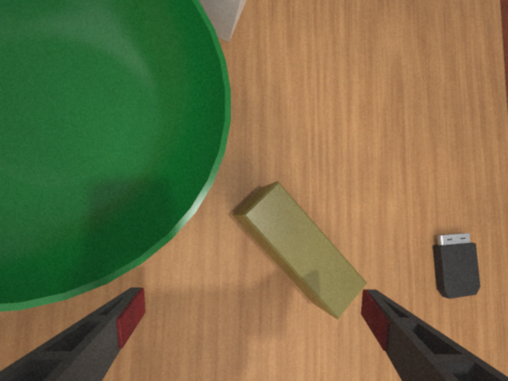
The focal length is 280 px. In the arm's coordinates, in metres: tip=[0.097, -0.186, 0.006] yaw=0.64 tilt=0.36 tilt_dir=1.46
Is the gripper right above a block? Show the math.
Block: pixel (301, 248)
Going straight down, the gripper lands at: (228, 271)
Gap right in the image ~ 0.035 m
Gap up in the image ~ 0.017 m
Image right, in the arm's axes = (cos(yaw), sin(yaw)) = (cos(0.64), sin(0.64)) = (0.802, 0.597)
Image up, in the arm's axes = (-sin(yaw), cos(yaw)) = (-0.597, 0.802)
Move = gap right * image right + gap up * image up = 0.035 * (0.802, 0.597) + 0.017 * (-0.597, 0.802) = (0.018, 0.035) m
Goal = tip + move = (0.097, -0.186) + (0.018, 0.035) = (0.115, -0.151) m
Length of the move = sqrt(0.018**2 + 0.035**2) = 0.039 m
Lined up (within 0.02 m)? 0.039 >= 0.02, so no
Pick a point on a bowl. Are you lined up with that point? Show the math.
Bowl: pixel (102, 137)
Going straight down, the gripper lands at: (228, 271)
Gap right in the image ~ -0.074 m
Gap up in the image ~ 0.079 m
Image right, in the arm's axes = (cos(yaw), sin(yaw)) = (cos(0.64), sin(0.64)) = (0.802, 0.597)
Image up, in the arm's axes = (-sin(yaw), cos(yaw)) = (-0.597, 0.802)
Move = gap right * image right + gap up * image up = -0.074 * (0.802, 0.597) + 0.079 * (-0.597, 0.802) = (-0.107, 0.019) m
Goal = tip + move = (0.097, -0.186) + (-0.107, 0.019) = (-0.010, -0.167) m
Length of the move = sqrt((-0.107)**2 + 0.019**2) = 0.109 m
Lined up (within 0.02 m)? 0.109 >= 0.02, so no
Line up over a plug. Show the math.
Plug: pixel (456, 266)
Going straight down, the gripper lands at: (228, 271)
Gap right in the image ~ 0.170 m
Gap up in the image ~ -0.002 m
Image right, in the arm's axes = (cos(yaw), sin(yaw)) = (cos(0.64), sin(0.64)) = (0.802, 0.597)
Image up, in the arm's axes = (-sin(yaw), cos(yaw)) = (-0.597, 0.802)
Move = gap right * image right + gap up * image up = 0.170 * (0.802, 0.597) + (-0.002) * (-0.597, 0.802) = (0.138, 0.100) m
Goal = tip + move = (0.097, -0.186) + (0.138, 0.100) = (0.235, -0.086) m
Length of the move = sqrt(0.138**2 + 0.100**2) = 0.170 m
Lined up already (within 0.02 m)? 0.170 >= 0.02, so no
